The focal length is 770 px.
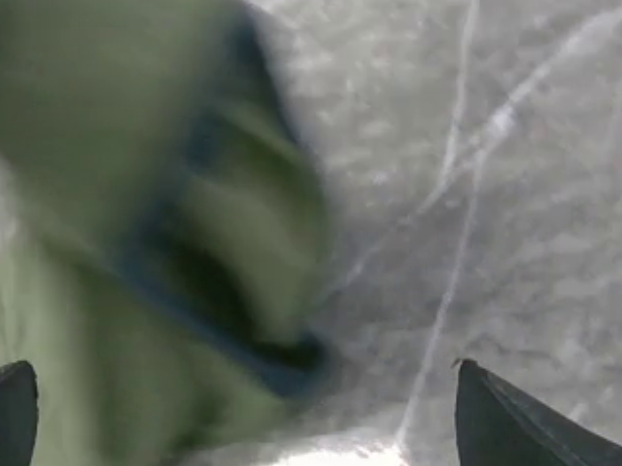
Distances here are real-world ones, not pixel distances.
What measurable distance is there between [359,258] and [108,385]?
0.170m

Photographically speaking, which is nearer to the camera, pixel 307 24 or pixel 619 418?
pixel 619 418

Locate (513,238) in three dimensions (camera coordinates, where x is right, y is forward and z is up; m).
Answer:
(0.109, 0.422, -0.004)

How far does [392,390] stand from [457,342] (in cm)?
4.4

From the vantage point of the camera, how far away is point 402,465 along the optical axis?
402mm

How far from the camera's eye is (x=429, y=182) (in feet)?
1.502

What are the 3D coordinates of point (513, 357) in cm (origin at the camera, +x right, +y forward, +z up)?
(10.4, 39.8, -6.5)

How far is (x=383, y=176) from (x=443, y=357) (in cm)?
12.1

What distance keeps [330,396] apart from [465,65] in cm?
21.5

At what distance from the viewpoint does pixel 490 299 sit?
16.36 inches

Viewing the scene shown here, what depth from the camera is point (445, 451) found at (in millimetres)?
395

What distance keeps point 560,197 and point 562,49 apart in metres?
0.092

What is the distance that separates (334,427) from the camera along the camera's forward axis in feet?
1.399

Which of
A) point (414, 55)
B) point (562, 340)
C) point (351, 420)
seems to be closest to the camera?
point (562, 340)

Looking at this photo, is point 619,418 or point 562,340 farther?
point 562,340

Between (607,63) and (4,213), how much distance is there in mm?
461

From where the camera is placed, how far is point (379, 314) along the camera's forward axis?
440 mm

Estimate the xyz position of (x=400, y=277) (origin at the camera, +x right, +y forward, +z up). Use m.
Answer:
(0.051, 0.443, -0.026)

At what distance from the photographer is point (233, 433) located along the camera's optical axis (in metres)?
0.452

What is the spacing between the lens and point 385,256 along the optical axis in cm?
45.2

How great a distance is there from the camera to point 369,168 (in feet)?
1.574

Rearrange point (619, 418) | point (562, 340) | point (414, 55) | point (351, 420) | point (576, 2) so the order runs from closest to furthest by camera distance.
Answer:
point (619, 418)
point (562, 340)
point (351, 420)
point (576, 2)
point (414, 55)

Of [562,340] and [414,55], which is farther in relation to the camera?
[414,55]
